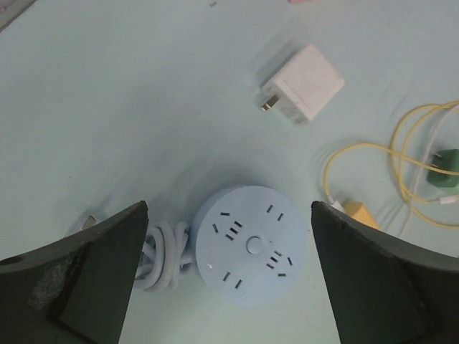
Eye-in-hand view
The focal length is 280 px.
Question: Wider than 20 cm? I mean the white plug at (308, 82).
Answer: no

